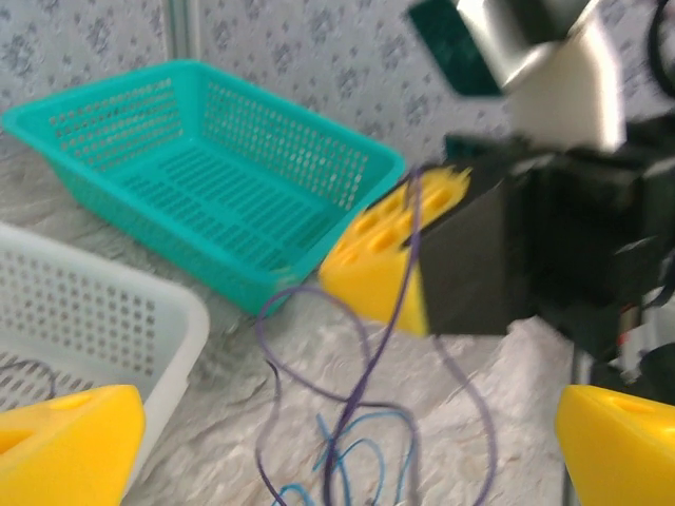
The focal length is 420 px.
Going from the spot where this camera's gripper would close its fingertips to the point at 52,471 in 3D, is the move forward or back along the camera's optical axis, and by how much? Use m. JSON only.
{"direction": "back", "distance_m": 0.025}

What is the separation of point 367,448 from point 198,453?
0.135 meters

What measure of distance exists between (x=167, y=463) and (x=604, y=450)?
317 millimetres

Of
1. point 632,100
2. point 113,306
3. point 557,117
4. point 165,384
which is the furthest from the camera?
point 632,100

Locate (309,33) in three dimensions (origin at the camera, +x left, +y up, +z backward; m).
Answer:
(0.049, 0.327, -0.609)

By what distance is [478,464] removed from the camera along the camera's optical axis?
35.3 centimetres

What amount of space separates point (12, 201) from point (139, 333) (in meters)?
0.291

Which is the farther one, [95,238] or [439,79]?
[439,79]

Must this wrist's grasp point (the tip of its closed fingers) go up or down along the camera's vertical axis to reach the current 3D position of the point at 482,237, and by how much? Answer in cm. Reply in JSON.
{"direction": "up", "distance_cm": 4.0}

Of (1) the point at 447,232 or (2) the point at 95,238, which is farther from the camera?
(2) the point at 95,238

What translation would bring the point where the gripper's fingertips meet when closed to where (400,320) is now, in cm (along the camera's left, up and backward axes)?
(-1.8, 1.2, -4.9)

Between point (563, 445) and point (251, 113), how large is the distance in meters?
0.539

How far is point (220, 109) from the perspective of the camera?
56.9 centimetres

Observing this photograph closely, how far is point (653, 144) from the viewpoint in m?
0.144

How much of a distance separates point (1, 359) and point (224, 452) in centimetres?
19.6

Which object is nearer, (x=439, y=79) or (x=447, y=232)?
(x=447, y=232)

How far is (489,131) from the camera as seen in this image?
57.9cm

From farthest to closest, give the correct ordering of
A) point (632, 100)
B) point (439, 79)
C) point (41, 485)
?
point (439, 79), point (632, 100), point (41, 485)

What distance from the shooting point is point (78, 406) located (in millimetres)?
80

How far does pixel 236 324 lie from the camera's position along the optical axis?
40.5 cm

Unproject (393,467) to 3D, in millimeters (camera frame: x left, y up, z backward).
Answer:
(-42, -176, -338)

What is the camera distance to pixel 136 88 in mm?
505

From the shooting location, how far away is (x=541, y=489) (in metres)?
0.347

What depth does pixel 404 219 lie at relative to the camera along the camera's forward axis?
5.79 inches

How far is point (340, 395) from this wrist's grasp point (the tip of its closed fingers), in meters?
0.295

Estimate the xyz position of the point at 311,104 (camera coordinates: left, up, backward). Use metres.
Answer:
(0.051, 0.244, -0.677)

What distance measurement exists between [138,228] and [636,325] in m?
0.410
